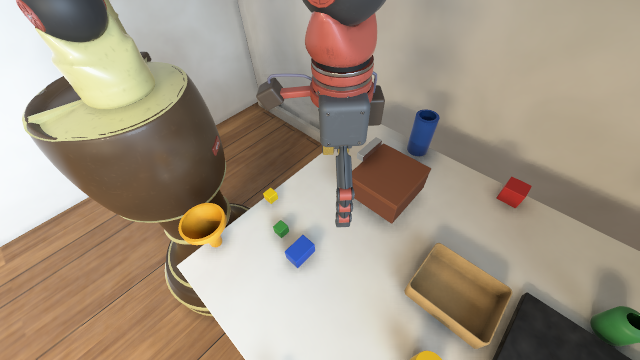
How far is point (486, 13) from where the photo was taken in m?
0.910

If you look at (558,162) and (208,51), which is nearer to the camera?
(558,162)

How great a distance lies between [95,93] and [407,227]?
77.1 cm

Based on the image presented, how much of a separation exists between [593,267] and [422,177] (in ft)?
1.364

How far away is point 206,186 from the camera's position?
2.606 ft

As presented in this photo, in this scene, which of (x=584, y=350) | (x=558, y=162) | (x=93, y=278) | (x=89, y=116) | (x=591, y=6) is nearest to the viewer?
(x=584, y=350)

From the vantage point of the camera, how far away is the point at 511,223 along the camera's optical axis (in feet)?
2.220

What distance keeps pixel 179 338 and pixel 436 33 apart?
66.21 inches

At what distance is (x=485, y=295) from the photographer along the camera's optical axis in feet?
1.860

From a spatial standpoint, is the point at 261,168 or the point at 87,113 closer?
the point at 87,113

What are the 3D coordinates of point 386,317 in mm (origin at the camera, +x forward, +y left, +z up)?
(550, -136, -281)

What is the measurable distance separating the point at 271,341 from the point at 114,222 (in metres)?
1.567

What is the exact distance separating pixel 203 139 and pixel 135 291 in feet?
3.567

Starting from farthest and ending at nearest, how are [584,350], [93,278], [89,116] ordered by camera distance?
[93,278] → [89,116] → [584,350]

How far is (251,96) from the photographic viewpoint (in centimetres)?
228.8

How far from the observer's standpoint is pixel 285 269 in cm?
62.4

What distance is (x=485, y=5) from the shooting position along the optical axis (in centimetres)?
90.0

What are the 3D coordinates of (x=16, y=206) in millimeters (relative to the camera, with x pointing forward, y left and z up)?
(1495, 1682, -147)

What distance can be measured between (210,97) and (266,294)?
1.811 metres

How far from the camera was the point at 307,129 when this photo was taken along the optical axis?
2007 mm

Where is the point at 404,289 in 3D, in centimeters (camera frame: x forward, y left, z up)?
(58.4, -18.3, -23.7)

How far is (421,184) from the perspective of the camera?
2.210 feet

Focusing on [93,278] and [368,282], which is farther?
[93,278]
